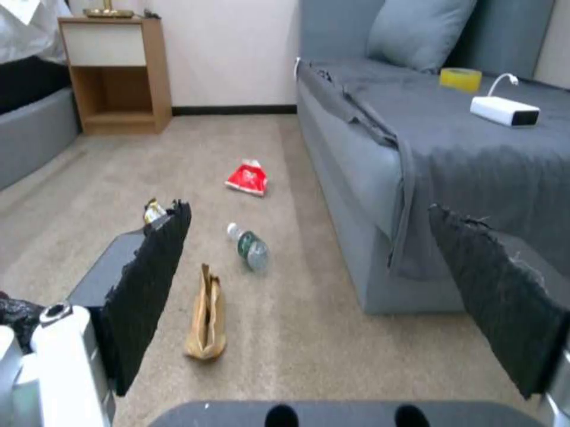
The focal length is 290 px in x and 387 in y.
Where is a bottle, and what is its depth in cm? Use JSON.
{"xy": [252, 249], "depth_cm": 73.2}
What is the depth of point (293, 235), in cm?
89.4
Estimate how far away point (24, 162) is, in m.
1.14
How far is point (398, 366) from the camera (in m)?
0.56
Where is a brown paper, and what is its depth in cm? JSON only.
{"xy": [206, 341], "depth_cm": 55.3}
